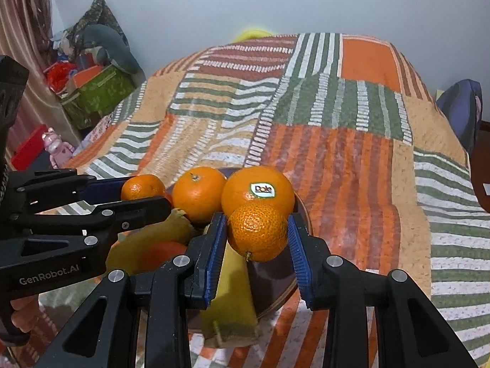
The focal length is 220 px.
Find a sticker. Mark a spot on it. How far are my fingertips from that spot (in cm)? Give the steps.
Where the fingertips would meet: pixel (256, 227), depth: about 12.9 cm
Sticker: pixel (262, 190), depth: about 18.0 cm
Forward = object depth - fingertip depth = 18.0 - 12.9 = 5.1 cm
Right of the fingertips: about 0.5 cm
Down from the fingertips: about -1.7 cm
Straight-line distance = sqrt(forward^2 + right^2 + down^2) = sqrt(5.1^2 + 0.5^2 + (-1.7)^2) = 5.4 cm
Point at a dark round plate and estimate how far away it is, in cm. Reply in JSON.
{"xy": [272, 280], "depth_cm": 15.8}
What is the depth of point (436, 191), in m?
0.202
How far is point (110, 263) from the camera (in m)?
0.144
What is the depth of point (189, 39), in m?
1.130
